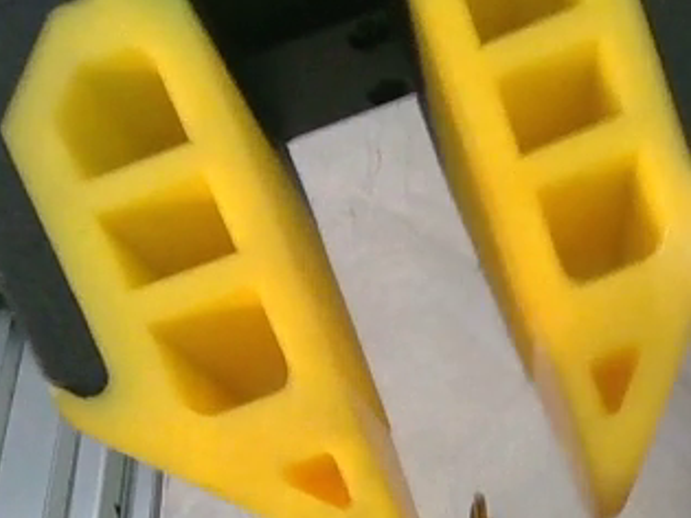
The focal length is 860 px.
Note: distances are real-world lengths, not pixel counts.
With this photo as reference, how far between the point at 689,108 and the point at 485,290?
0.242 meters

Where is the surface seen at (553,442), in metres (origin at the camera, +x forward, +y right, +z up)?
(0.273, 0.068, -0.060)

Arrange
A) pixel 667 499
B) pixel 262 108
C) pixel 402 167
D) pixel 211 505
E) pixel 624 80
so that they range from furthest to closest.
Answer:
pixel 402 167
pixel 211 505
pixel 667 499
pixel 262 108
pixel 624 80

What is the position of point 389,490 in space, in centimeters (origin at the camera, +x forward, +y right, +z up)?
(8.3, 0.4, -2.3)

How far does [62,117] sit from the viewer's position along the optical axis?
0.084m

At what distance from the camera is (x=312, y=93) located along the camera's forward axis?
136 millimetres

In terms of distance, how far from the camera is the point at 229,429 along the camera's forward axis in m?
0.082

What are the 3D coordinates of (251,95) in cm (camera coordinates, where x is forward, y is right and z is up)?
(13.2, -1.3, 2.3)

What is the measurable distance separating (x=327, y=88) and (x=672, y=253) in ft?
0.235

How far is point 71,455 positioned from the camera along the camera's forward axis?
317 millimetres

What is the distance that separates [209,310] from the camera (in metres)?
0.083

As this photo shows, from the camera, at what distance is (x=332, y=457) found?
8.2 centimetres

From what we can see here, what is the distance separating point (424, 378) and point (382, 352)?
0.020 m

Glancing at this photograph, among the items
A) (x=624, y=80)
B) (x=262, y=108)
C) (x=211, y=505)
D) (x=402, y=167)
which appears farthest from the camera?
(x=402, y=167)

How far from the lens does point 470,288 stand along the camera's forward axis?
322 millimetres

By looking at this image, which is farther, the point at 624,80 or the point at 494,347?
the point at 494,347

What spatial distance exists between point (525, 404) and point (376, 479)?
0.213 m

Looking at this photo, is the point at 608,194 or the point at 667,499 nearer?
the point at 608,194

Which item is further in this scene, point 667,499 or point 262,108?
point 667,499

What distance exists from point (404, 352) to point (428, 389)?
0.019m

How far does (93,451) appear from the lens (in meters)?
0.316

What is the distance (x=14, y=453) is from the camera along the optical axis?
12.71 inches
